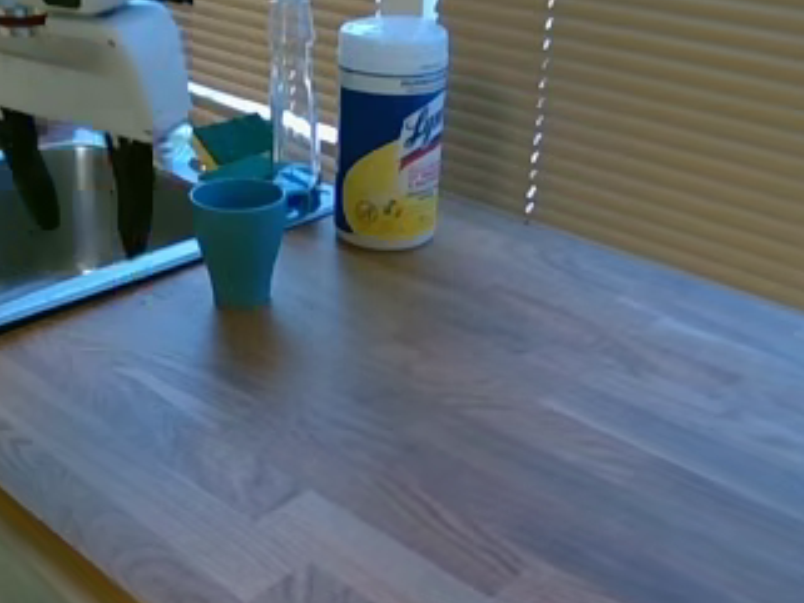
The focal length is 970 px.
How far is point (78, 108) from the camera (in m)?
0.600
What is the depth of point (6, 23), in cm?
57.7
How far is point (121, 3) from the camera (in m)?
0.536
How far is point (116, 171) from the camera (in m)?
0.623
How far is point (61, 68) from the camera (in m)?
0.590
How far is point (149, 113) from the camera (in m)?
0.565
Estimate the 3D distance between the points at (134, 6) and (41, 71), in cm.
8.5
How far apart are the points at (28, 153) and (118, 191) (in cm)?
8.8
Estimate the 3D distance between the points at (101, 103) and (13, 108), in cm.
9.9
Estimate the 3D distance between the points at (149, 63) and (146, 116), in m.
0.030
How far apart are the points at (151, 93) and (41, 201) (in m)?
0.174
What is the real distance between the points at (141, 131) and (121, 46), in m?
0.053
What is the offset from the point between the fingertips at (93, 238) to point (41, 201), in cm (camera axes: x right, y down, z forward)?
-3.8, -2.7, 0.2
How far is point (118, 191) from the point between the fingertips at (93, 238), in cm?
7.1
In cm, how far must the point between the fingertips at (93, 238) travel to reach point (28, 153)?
7.2
